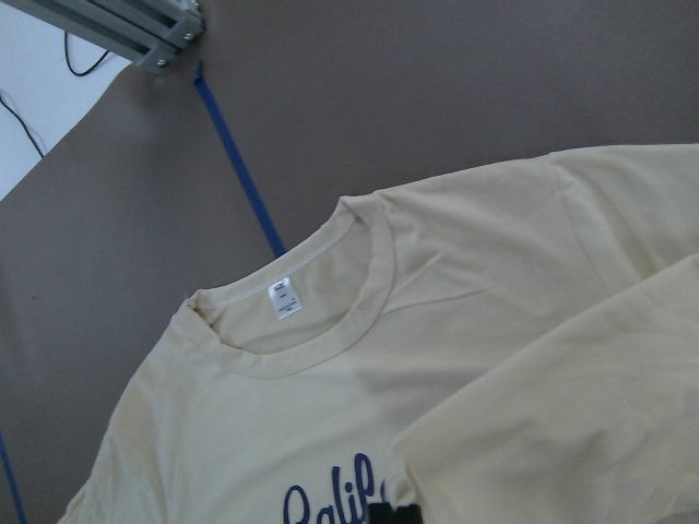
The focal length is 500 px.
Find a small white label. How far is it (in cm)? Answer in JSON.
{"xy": [282, 294], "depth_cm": 37.1}
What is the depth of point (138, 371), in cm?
42.6
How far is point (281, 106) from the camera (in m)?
0.378
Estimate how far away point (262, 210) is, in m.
0.385
